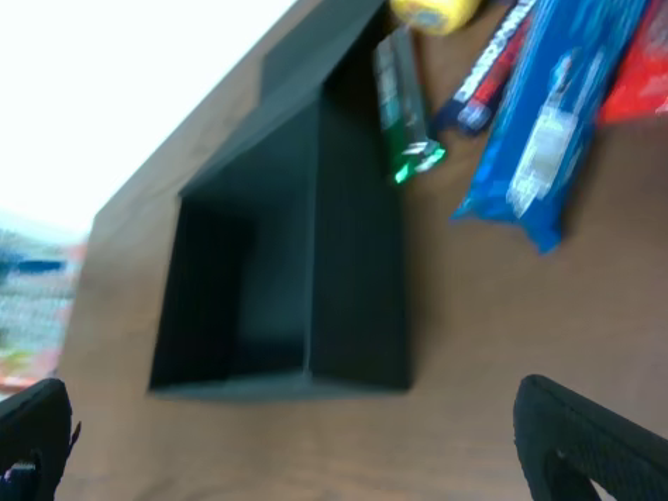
1. Give the fingertip-relative position of the green wrapper @ (x=417, y=151), gripper frame.
8.4 centimeters right, 0.3 centimeters up, 22.6 centimeters forward
2. which direction should the robot hand go, and how much, to face the blue Eclipse pack @ (x=582, y=23) straight on
13.7 centimeters right, 7.8 centimeters up
3. Would moving the gripper 27 centimeters in its pointing direction leave it still before the blue Eclipse pack @ (x=582, y=23)? Yes or no?
no
